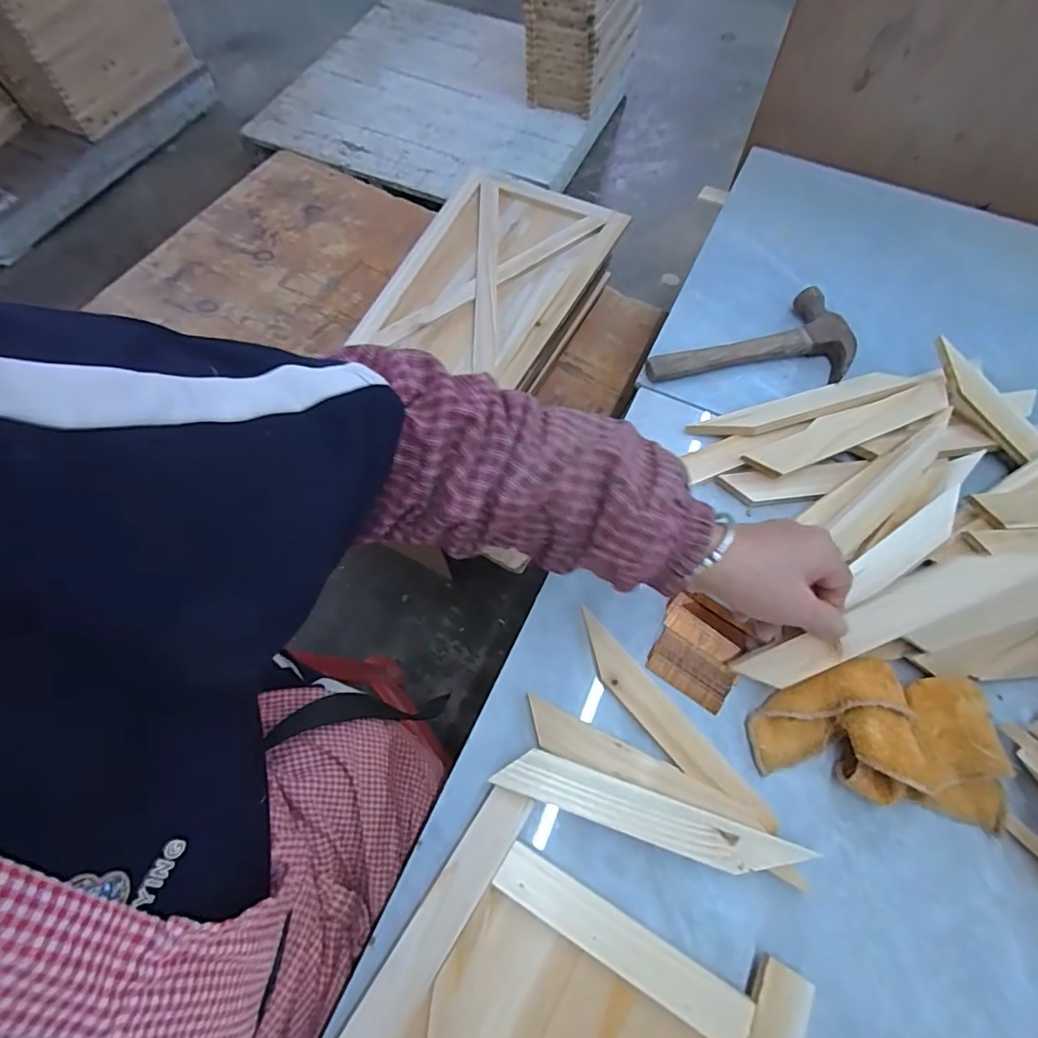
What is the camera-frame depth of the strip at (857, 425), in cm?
43.7
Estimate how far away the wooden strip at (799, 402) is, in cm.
45.9
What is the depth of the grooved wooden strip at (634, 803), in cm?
32.2
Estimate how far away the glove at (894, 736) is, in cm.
34.6
